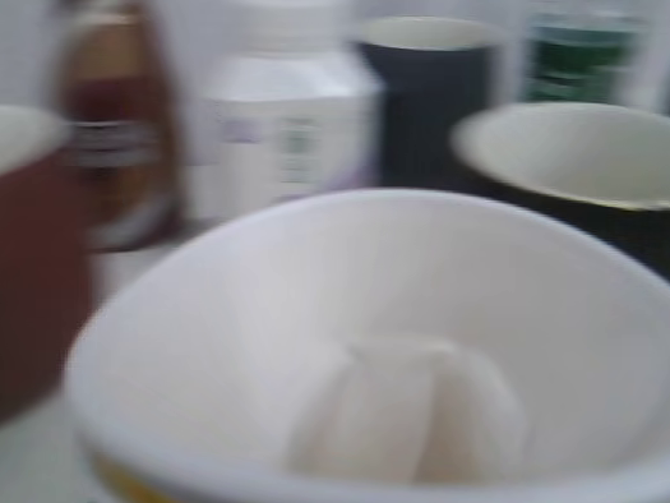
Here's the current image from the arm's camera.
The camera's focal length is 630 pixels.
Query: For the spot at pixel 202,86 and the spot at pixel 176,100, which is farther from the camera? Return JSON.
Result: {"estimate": "spot at pixel 202,86"}
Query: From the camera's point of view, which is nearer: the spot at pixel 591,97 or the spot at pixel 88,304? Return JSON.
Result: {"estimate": "spot at pixel 88,304"}
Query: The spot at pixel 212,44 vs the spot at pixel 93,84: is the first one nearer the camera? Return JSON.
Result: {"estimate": false}
